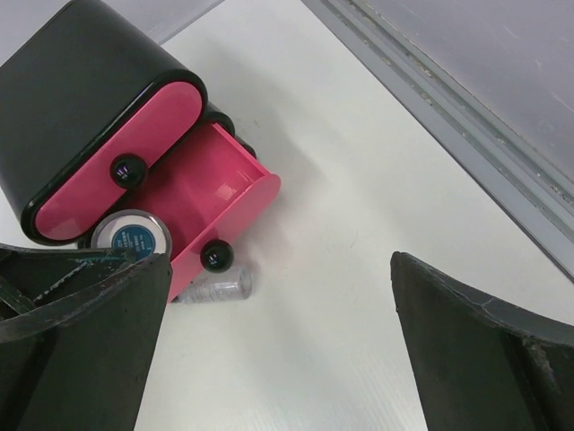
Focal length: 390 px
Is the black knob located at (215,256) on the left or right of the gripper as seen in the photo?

left

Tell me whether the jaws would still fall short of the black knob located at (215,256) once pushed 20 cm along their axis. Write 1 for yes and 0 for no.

0

